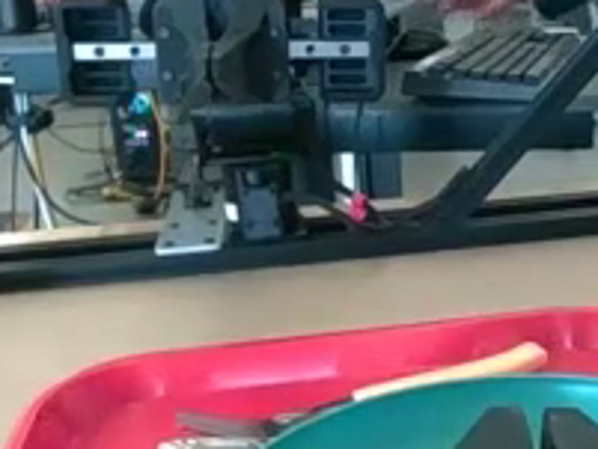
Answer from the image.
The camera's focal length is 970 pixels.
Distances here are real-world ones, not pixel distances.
the spot at (444, 391)–the spot at (581, 254) distance: 355 mm
measured distance the spot at (403, 358) to the spot at (37, 57): 816 mm
the spot at (444, 391) or the spot at (245, 123) nearer camera: the spot at (444, 391)
the spot at (563, 367) depth estimate: 541 mm
